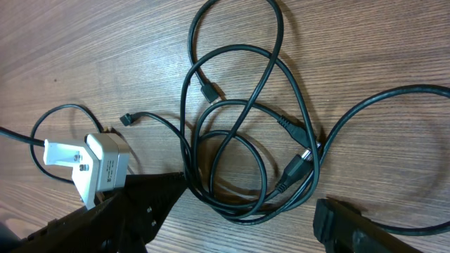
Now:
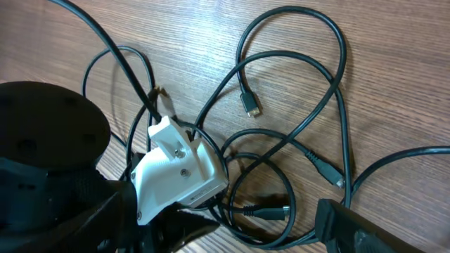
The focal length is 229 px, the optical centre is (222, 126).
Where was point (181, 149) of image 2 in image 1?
moved
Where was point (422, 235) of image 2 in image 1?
[311, 204]
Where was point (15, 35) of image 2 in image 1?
out of view
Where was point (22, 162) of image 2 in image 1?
moved
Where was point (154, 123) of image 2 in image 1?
hidden
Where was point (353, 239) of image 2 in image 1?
on the gripper
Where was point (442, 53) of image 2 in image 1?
[263, 62]
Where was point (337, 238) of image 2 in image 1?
on the gripper
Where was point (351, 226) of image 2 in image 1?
on the gripper
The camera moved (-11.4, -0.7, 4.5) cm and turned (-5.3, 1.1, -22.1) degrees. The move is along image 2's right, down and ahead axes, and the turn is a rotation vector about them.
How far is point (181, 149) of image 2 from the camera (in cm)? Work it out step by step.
Match in image 1: it moved, so can't triangulate
Depth ≈ 16.8 cm
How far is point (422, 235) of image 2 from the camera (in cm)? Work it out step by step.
Match in image 1: (311, 204)
Lens distortion: small
Without the rotation = (311, 204) rotated by (5.3, -1.1, 22.1) degrees = (273, 207)
Parallax in x = 273 − 422 = -149 px
Pixels from centre = 273 − 222 = 51 px
Depth = (focal length × move right − pixels from centre × move ahead) ÷ parallax = (229 × (-11.4) − 51 × 4.5) ÷ (-149) = (-2610.6 − 229.5) ÷ (-149) = -2840.1 ÷ (-149) = 19.1 cm
